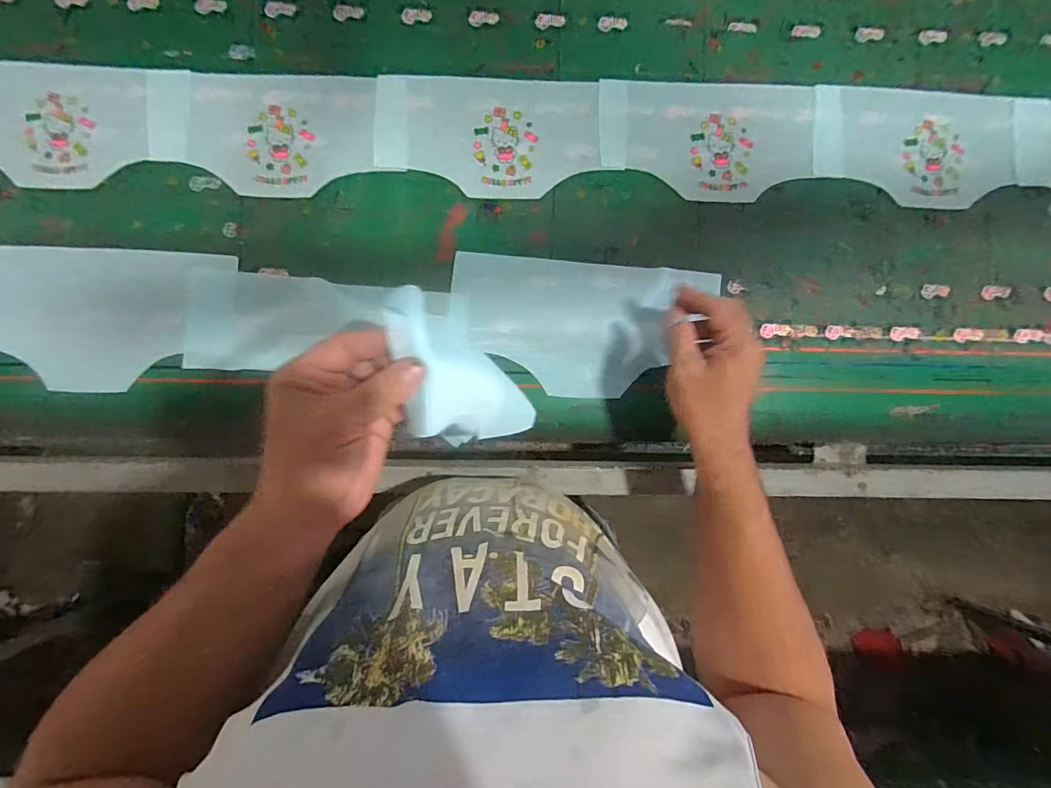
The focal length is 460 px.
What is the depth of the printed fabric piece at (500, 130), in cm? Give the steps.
Edge pixels: (373, 134), (600, 146)
True size ~ 25.7 cm
Size in pixels = sqrt((600 - 373)**2 + (146 - 134)**2) = 227 px
Depth = focal length * true size / size in pixels = 460 * 25.7 / 227 = 52.1 cm
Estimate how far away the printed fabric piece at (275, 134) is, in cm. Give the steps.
Edge pixels: (147, 132), (372, 139)
True size ~ 25.1 cm
Size in pixels = sqrt((372 - 147)**2 + (139 - 132)**2) = 225 px
Depth = focal length * true size / size in pixels = 460 * 25.1 / 225 = 51.3 cm
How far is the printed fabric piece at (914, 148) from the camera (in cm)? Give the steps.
Edge pixels: (814, 148), (1013, 165)
True size ~ 23.3 cm
Size in pixels = sqrt((1013 - 814)**2 + (165 - 148)**2) = 200 px
Depth = focal length * true size / size in pixels = 460 * 23.3 / 200 = 53.6 cm
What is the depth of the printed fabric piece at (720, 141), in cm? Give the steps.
Edge pixels: (600, 139), (814, 145)
True size ~ 24.7 cm
Size in pixels = sqrt((814 - 600)**2 + (145 - 139)**2) = 214 px
Depth = focal length * true size / size in pixels = 460 * 24.7 / 214 = 53.1 cm
